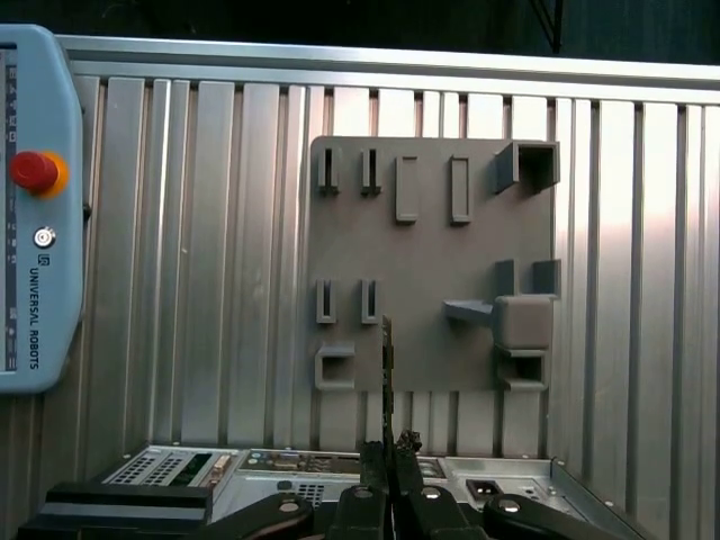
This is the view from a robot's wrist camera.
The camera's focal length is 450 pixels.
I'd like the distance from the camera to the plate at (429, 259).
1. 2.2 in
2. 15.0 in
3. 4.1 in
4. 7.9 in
2.
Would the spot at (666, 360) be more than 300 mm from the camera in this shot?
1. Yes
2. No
1.
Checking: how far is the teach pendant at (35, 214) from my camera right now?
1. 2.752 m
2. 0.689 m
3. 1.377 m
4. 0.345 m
4.
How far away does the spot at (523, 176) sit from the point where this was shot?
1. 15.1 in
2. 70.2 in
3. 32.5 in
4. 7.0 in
1.
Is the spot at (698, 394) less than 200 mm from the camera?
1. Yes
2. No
2.
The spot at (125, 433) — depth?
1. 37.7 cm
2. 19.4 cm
1.
